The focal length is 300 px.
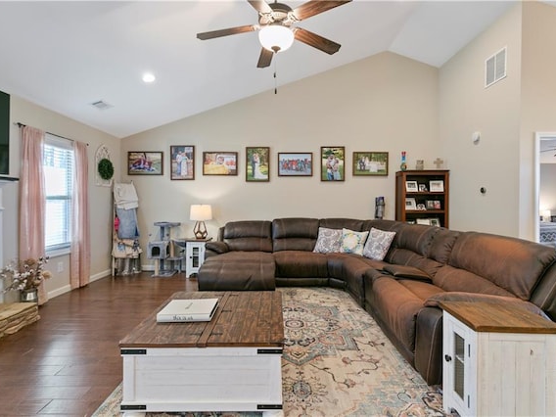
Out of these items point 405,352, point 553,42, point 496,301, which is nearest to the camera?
point 496,301

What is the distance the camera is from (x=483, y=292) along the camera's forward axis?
230 centimetres

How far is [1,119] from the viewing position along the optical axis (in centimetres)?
329

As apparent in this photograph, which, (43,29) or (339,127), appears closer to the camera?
(43,29)

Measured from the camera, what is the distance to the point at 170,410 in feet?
5.57

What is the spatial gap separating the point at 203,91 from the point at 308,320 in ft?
12.1

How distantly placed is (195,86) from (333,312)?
3.66 metres

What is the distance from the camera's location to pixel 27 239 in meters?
3.56

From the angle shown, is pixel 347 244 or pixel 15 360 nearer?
pixel 15 360

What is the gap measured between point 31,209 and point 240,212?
2.91 meters

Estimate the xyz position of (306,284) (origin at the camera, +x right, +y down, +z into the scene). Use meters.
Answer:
(0.43, 1.10, 4.29)

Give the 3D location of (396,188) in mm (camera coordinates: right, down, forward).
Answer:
(2149, -361, 5264)

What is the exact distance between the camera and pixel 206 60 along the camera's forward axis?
12.4 feet

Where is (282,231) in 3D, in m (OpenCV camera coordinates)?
(0.08, 0.39, 4.98)

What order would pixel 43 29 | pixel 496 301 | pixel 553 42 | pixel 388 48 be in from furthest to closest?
pixel 388 48
pixel 553 42
pixel 43 29
pixel 496 301

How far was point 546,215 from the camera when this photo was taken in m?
7.37

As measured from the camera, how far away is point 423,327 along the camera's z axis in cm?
198

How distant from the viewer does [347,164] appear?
5365 mm

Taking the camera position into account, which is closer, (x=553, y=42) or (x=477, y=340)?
(x=477, y=340)

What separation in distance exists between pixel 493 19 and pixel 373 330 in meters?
4.12

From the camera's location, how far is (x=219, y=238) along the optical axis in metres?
5.03

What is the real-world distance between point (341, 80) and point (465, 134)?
227cm

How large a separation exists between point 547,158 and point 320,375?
839 cm
